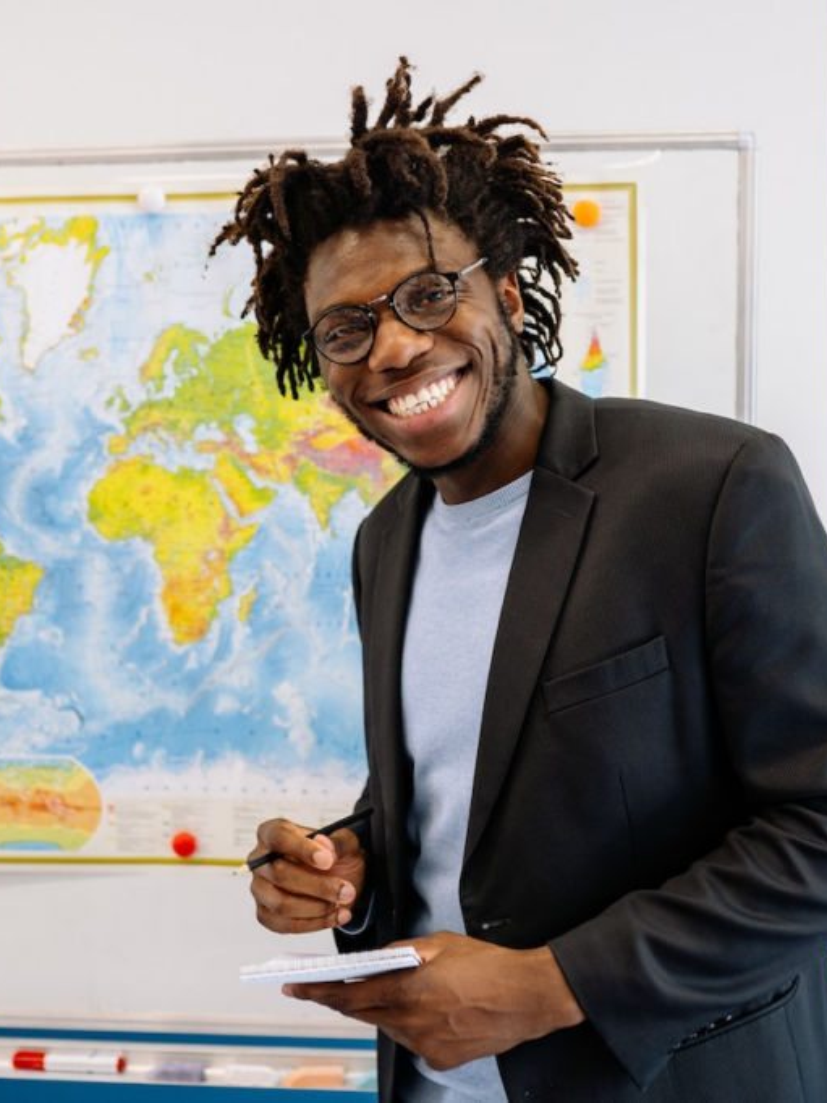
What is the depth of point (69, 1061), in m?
1.949
